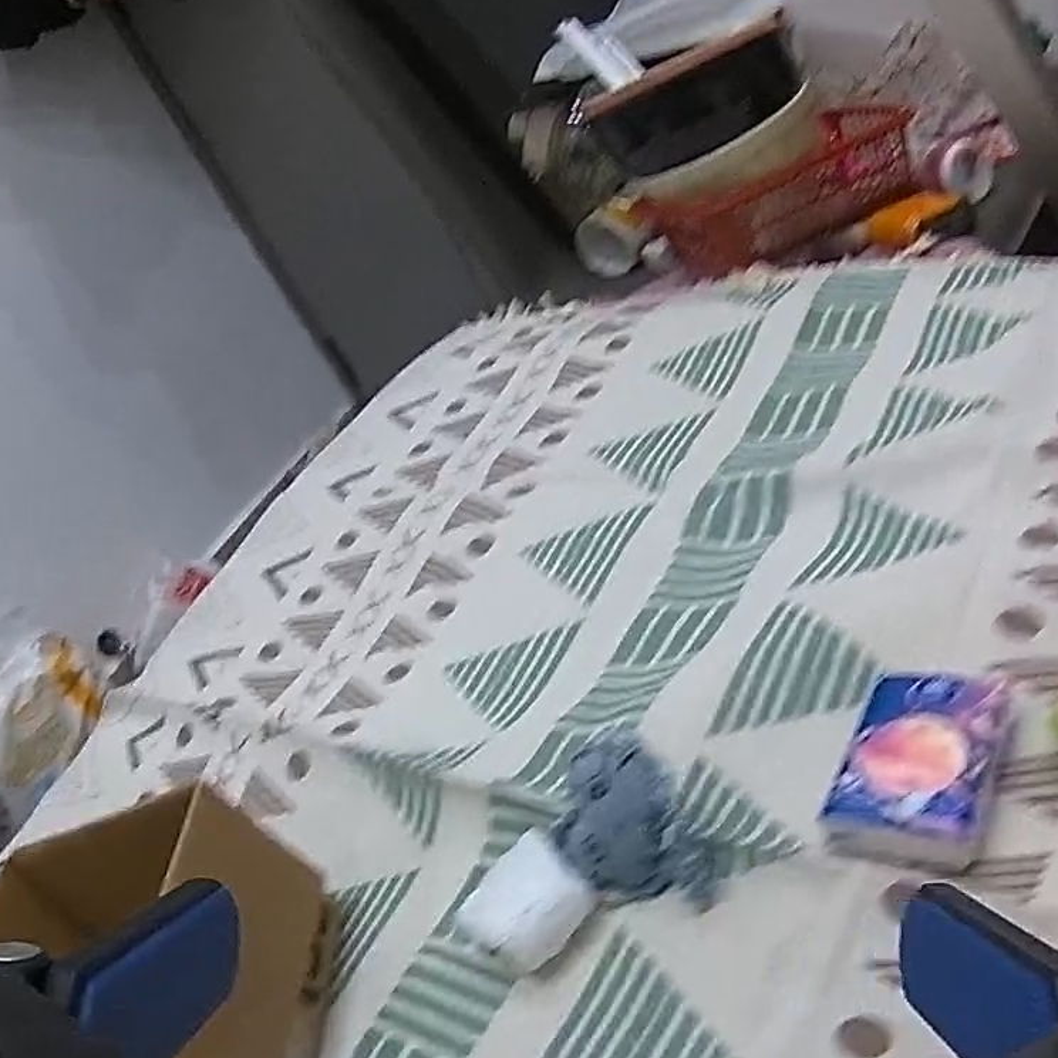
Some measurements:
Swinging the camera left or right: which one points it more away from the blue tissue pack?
left
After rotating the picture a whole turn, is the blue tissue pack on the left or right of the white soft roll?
right
